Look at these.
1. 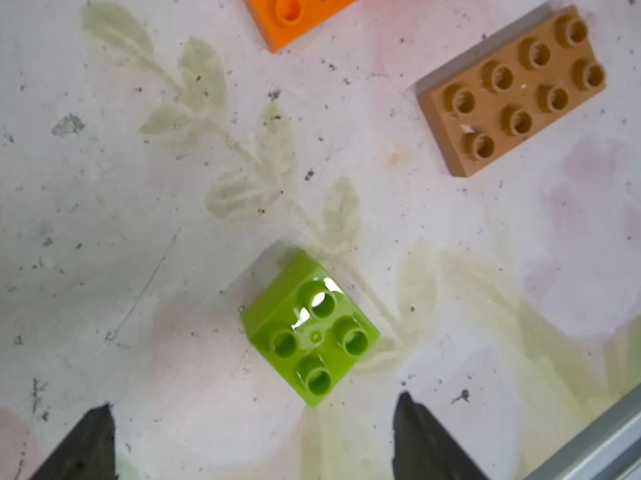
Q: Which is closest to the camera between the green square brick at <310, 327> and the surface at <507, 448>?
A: green square brick at <310, 327>
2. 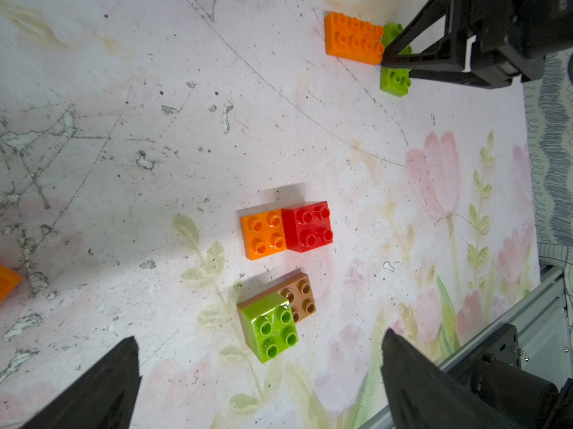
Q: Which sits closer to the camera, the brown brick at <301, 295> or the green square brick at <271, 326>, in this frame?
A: green square brick
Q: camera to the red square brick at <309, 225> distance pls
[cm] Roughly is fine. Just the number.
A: 19
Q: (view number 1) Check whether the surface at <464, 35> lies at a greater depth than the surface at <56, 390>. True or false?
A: true
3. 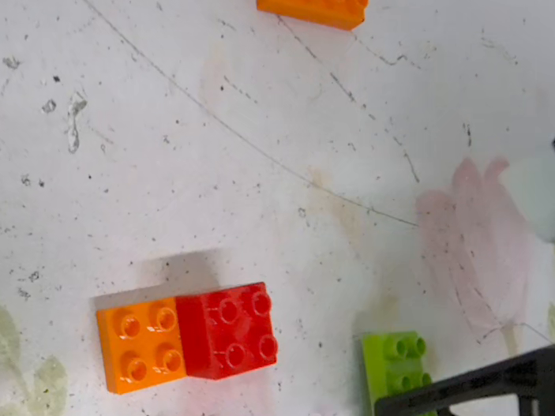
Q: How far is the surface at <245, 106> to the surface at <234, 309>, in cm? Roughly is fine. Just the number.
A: 10
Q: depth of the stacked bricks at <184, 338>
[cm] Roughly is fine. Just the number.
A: 21
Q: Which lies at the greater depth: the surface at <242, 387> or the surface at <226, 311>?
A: surface at <242, 387>
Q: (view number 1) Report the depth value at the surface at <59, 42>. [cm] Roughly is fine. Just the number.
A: 12
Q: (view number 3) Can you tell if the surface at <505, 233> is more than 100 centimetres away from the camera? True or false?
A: false
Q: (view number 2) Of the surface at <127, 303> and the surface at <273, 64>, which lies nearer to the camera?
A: surface at <127, 303>
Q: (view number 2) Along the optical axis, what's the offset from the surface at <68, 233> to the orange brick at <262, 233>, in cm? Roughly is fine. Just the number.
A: 6
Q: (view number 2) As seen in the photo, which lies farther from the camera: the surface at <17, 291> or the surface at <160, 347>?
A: surface at <160, 347>
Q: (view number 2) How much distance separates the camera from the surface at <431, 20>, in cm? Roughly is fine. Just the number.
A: 22
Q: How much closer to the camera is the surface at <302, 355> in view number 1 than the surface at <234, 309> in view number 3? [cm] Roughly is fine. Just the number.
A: 6
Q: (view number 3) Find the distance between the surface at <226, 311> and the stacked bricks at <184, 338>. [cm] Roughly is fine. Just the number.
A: 2
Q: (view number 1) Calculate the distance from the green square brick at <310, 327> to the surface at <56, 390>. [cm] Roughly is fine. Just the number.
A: 9
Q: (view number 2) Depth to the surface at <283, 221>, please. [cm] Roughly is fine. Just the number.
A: 20
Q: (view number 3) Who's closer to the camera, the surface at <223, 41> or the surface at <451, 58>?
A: surface at <223, 41>
